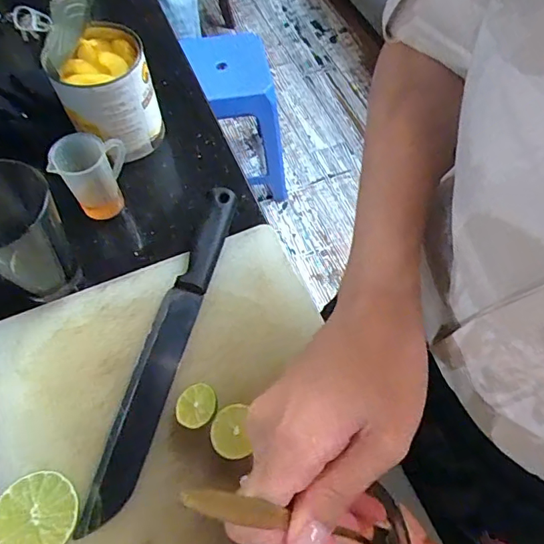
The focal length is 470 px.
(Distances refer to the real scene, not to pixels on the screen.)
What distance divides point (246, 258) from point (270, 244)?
0.097 feet

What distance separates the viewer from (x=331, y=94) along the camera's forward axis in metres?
1.816

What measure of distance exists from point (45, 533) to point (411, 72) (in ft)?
1.309

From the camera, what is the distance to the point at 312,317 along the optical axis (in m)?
0.450

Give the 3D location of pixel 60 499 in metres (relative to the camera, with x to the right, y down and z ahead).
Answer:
(-0.153, 0.165, 0.358)

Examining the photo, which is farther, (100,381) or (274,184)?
(274,184)

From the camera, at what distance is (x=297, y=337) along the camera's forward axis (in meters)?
0.444

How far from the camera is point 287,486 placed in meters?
0.183

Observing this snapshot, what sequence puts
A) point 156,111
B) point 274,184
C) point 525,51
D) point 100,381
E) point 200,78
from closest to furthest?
point 525,51 < point 100,381 < point 156,111 < point 200,78 < point 274,184

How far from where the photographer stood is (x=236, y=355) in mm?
439

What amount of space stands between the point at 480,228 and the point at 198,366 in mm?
291

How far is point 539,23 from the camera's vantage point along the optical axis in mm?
170

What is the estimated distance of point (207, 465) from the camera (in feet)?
1.300

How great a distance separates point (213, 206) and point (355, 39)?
5.834ft

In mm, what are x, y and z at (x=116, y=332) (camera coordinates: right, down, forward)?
(-144, 56, 451)

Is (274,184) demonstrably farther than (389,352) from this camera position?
Yes

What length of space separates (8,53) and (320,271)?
0.969 metres

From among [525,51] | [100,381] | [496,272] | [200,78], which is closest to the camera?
[525,51]

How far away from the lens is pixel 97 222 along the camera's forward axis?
0.525 metres

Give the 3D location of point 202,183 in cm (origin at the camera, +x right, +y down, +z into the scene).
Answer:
(-8.1, -10.4, 55.6)

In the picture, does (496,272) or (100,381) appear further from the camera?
(100,381)

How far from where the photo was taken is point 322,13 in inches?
79.41

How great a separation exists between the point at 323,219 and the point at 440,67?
125.3cm
